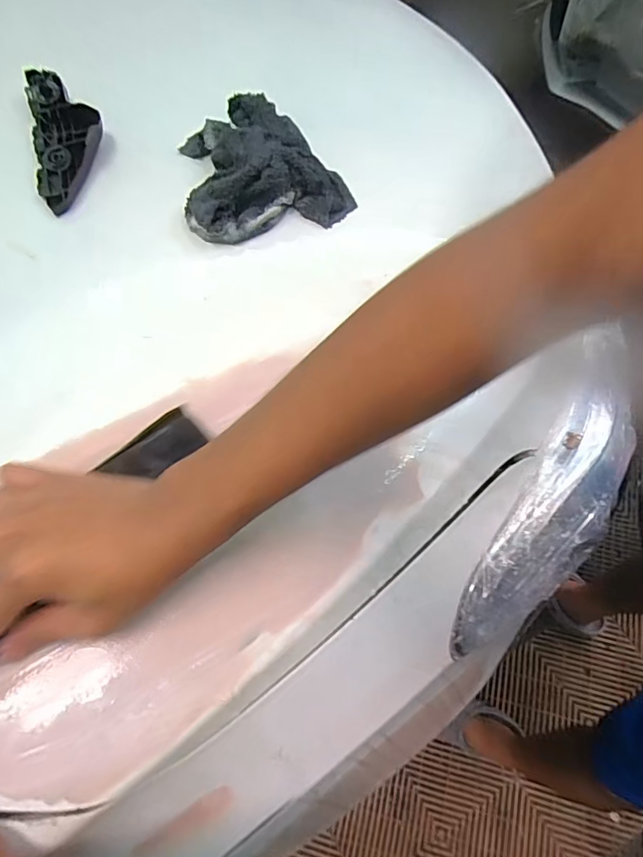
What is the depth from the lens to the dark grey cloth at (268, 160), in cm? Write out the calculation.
Edges: (185, 203), (356, 203)
Real size across the line of sight ~ 16.9 cm
Size in the image = 356 - 185 = 171 px
Focal length ~ 470 px
Distance from the camera = focal length * real size / size in the image = 470 * 16.9 / 171 = 46.5 cm
